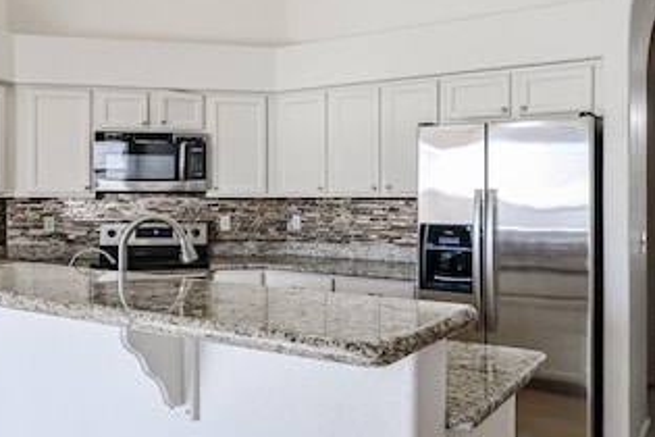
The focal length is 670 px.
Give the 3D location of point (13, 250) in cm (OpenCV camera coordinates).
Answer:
(-224, 23, 483)

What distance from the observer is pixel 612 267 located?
3333 mm

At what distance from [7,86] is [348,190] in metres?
2.46

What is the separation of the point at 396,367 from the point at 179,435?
646 millimetres

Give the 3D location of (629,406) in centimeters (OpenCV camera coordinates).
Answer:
(149, 93, 333)

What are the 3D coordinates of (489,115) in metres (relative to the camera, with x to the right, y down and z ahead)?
(1.01, -0.64, 4.15)

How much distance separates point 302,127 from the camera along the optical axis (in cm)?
498

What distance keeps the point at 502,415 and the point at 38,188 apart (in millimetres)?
3845

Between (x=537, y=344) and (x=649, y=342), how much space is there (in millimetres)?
2105

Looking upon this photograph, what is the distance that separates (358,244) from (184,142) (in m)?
1.48

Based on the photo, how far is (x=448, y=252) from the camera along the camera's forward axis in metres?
3.71

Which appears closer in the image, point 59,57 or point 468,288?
point 468,288

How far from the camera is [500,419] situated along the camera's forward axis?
185cm

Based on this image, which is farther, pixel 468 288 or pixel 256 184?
pixel 256 184

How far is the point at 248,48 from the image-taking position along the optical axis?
4.97m

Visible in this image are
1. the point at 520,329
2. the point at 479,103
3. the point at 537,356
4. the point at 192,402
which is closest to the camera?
the point at 192,402

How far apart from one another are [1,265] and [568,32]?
10.4 feet

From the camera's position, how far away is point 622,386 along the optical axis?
331 centimetres

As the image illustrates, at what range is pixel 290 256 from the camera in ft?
16.7

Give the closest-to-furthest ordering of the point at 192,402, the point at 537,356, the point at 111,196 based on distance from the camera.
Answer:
the point at 192,402 → the point at 537,356 → the point at 111,196

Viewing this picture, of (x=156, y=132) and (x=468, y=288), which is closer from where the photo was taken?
(x=468, y=288)

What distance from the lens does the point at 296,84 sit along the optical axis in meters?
4.96

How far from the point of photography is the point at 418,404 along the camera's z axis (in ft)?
4.16
